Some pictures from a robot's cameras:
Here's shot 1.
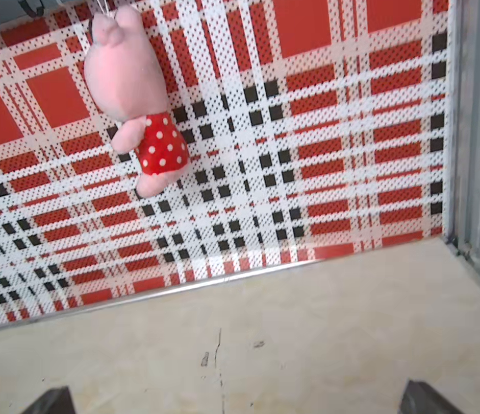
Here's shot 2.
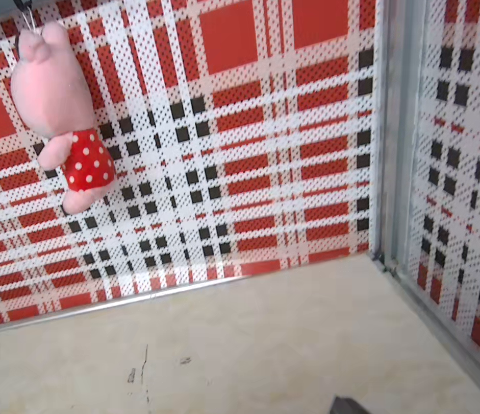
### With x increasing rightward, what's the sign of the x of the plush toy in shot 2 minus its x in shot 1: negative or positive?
negative

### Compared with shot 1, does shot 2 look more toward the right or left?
right

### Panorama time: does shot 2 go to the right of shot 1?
yes

